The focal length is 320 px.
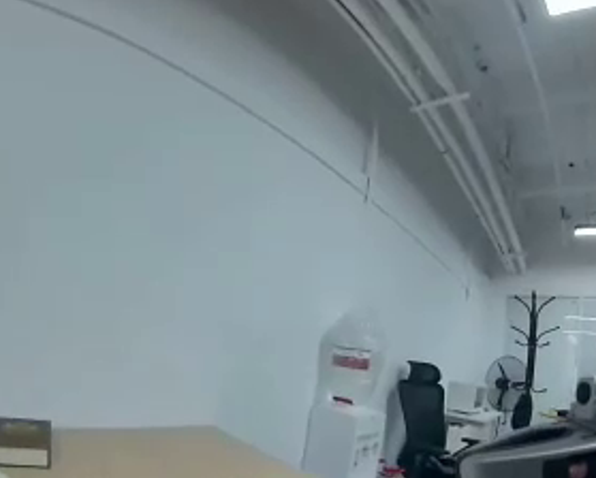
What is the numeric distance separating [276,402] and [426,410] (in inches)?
51.41

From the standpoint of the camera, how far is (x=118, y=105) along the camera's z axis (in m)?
1.055

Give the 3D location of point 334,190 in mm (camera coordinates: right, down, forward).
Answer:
(209, -279, 1909)

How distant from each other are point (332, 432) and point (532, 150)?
13.052 feet

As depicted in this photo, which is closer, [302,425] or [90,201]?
[90,201]

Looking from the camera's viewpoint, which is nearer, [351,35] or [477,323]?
[351,35]

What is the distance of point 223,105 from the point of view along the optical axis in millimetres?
1413

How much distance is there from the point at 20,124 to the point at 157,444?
1.079 meters

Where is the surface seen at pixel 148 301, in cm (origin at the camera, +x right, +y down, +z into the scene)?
(-50.9, 20.0, 100.8)

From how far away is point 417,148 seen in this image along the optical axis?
9.803 feet

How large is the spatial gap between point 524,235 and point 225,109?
15.990ft

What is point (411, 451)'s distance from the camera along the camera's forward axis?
178.0 centimetres

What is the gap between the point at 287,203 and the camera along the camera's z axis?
1600mm

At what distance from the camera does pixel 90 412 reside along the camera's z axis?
77.3 cm

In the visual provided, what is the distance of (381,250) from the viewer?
2.223m

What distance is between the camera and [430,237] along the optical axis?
9.613 feet

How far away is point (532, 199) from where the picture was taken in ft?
13.370

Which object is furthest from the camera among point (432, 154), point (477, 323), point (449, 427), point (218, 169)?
point (477, 323)

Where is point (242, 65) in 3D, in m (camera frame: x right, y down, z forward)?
(-0.251, -0.865, 1.550)

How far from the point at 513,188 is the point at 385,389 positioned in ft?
10.823

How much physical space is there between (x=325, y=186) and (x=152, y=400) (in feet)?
4.624

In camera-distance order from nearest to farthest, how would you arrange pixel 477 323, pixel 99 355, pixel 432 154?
pixel 99 355 → pixel 432 154 → pixel 477 323

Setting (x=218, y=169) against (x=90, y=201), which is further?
(x=218, y=169)
